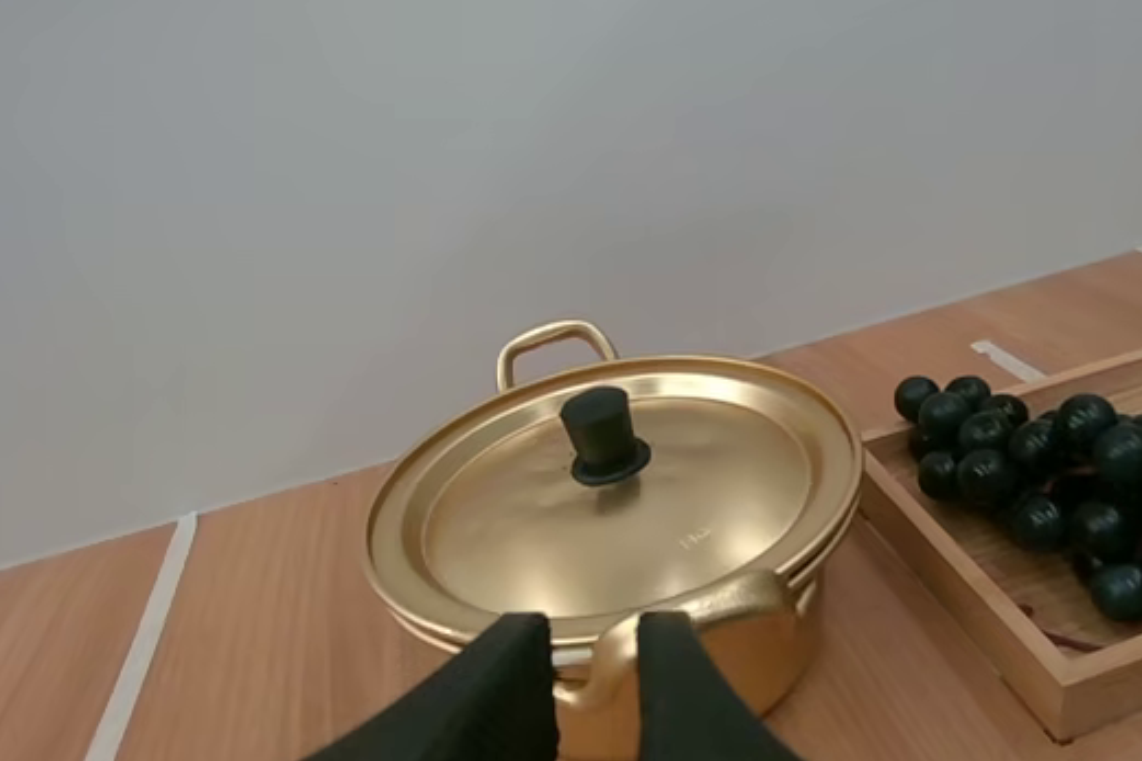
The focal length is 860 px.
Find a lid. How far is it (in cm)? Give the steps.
Position in the image: (619, 483)
Edges: (366, 550), (829, 400)
Size in the image = √((829 − 366)² + (550 − 400)²) = 487 px
Actual size ≈ 16.9 cm
Depth = focal length × actual size / size in the image = 860 × 16.9 / 487 = 29.8 cm
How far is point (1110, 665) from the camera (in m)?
0.252
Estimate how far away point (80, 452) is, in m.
0.441
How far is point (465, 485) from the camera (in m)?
0.312
